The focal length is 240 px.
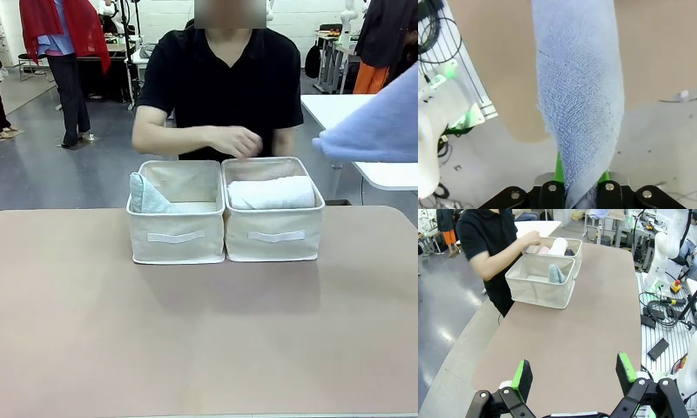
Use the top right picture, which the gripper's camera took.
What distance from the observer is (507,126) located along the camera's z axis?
0.667m

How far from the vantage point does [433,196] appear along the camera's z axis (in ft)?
6.718

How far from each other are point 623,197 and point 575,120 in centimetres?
4.5

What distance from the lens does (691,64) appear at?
0.575 metres

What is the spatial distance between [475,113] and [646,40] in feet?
1.950

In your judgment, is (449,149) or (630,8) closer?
(630,8)

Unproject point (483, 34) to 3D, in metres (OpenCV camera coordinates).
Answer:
(-0.188, -0.173, 0.568)

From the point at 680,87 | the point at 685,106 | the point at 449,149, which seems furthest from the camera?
the point at 449,149

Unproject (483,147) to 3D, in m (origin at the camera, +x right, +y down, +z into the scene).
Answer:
(-0.564, 0.328, 1.773)

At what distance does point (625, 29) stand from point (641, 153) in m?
1.403

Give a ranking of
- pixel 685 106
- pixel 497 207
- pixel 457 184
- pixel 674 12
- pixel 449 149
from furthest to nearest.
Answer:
1. pixel 457 184
2. pixel 449 149
3. pixel 685 106
4. pixel 674 12
5. pixel 497 207

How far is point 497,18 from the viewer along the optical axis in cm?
55.3

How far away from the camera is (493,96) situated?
0.634 meters

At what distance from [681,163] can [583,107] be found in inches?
78.84

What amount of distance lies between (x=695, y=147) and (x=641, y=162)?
0.481 m

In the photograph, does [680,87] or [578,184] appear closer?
[578,184]

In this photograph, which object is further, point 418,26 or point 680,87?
point 418,26

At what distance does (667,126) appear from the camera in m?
1.648

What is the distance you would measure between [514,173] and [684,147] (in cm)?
137.0

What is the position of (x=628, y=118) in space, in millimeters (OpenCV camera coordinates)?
(492, 102, 1631)

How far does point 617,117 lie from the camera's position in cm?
12.9

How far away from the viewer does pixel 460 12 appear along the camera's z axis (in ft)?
1.794

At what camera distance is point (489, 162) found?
5.994 feet
